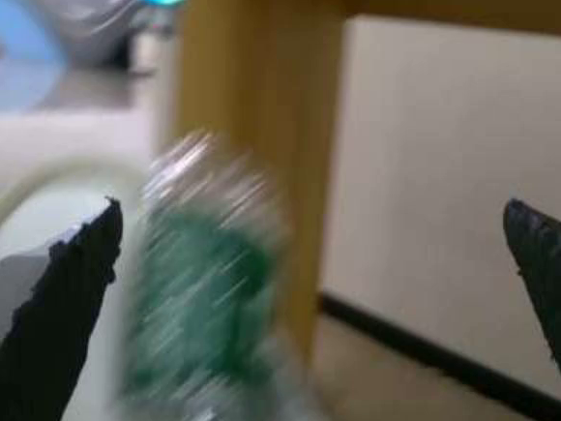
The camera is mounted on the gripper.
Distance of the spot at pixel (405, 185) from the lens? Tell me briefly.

The spot at pixel (405, 185) sits 109.5 centimeters from the camera.

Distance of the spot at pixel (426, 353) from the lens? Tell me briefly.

The spot at pixel (426, 353) sits 110.6 centimeters from the camera.

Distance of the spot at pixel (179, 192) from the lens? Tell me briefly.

The spot at pixel (179, 192) sits 17.0 centimeters from the camera.

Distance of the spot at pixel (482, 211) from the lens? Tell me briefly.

The spot at pixel (482, 211) sits 100.6 centimeters from the camera.

